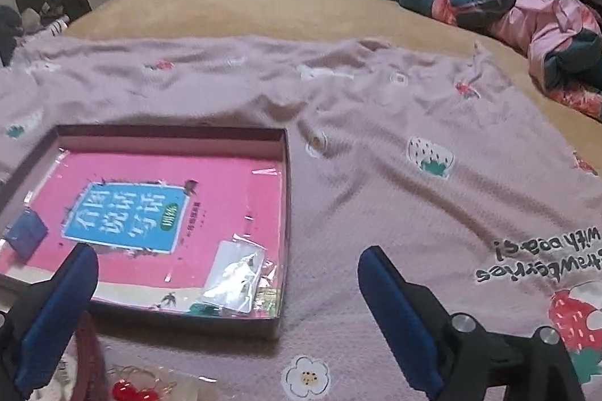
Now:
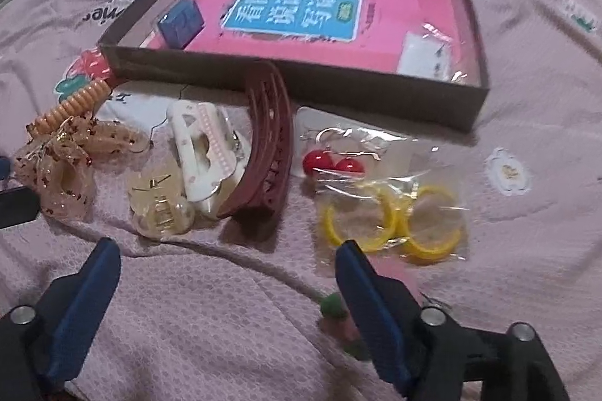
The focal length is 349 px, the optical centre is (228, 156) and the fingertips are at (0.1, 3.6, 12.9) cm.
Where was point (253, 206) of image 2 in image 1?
out of view
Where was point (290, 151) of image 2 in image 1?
[99, 387]
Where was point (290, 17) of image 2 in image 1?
[120, 226]
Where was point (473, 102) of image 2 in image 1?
[266, 327]
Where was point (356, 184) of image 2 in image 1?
out of view
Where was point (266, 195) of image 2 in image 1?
out of view
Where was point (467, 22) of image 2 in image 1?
[284, 224]
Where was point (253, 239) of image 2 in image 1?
out of view
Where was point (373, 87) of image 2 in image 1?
[172, 323]
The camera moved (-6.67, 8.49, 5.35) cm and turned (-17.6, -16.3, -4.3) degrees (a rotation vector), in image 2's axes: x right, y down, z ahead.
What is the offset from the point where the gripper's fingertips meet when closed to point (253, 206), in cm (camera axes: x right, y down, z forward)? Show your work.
Match in image 1: out of view, so can't triangulate
Depth by eye ≈ 16.5 cm
Right of the camera = (x - centre x) · depth / focal length = (253 - 228) · 16.5 / 349 = 1.2 cm
Down from the camera = (y - centre y) · depth / focal length = (206 - 156) · 16.5 / 349 = 2.4 cm
Offset = (right, down, depth) - fingertips = (1.2, 2.4, 16.5) - (0.1, 3.6, 12.9) = (1.1, -1.2, 3.6) cm
Between the fingers? no
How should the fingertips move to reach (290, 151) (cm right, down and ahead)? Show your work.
Match in image 1: (99, 387)
Lens distortion: too large to triangulate
Depth by eye ≈ 18.3 cm
Right of the camera = (x - centre x) · depth / focal length = (290 - 228) · 18.3 / 349 = 3.3 cm
Down from the camera = (y - centre y) · depth / focal length = (151 - 156) · 18.3 / 349 = -0.3 cm
Offset = (right, down, depth) - fingertips = (3.3, -0.3, 18.3) - (0.1, 3.6, 12.9) = (3.2, -3.9, 5.4) cm
Between the fingers? no
